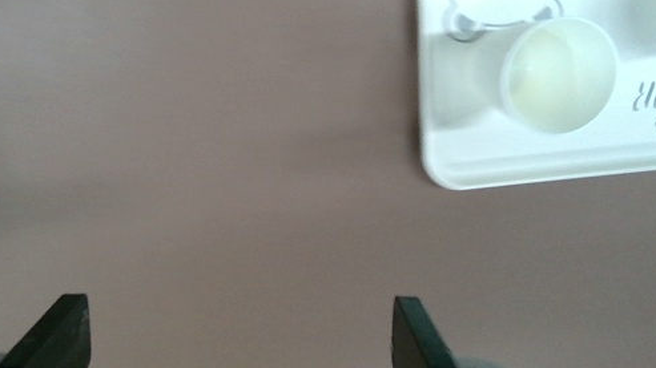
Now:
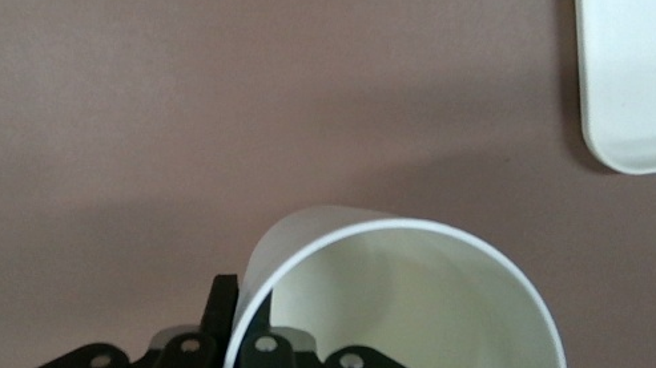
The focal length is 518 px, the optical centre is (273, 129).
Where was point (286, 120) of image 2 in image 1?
[190, 138]
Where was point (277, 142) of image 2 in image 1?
[183, 155]
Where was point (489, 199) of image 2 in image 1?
[346, 202]
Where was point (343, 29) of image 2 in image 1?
[235, 70]
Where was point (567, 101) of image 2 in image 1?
[410, 130]
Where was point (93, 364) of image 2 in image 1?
on the gripper
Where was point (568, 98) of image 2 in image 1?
[411, 128]
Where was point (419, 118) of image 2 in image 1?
[294, 140]
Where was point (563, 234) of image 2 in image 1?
[403, 229]
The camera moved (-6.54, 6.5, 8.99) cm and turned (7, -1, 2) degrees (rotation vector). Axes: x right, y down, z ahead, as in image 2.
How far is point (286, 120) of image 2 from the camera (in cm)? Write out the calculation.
Same point in image 1: (190, 138)
Lens distortion: small
Corrected for the turn = (190, 138) rotated by (-7, 1, -2) degrees = (200, 204)
Disparity in x = 200 - 286 = -86 px
Pixels from centre = 200 - 273 = -73 px
Depth = (focal length × move right - pixels from centre × move ahead) / disparity = (518 × (-6.54) - (-73) × 8.99) / (-86) = (-3387.72 - (-656.27)) / (-86) = -2731.45 / (-86) = 31.8 cm
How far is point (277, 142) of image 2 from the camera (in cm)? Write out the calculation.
Same point in image 1: (183, 155)
Lens distortion: small
Corrected for the turn = (183, 155) rotated by (-7, 1, -2) degrees = (193, 222)
Disparity in x = 193 - 277 = -84 px
Pixels from centre = 193 - 273 = -80 px
Depth = (focal length × move right - pixels from centre × move ahead) / disparity = (518 × (-6.54) - (-80) × 8.99) / (-84) = (-3387.72 - (-719.2)) / (-84) = -2668.52 / (-84) = 31.8 cm
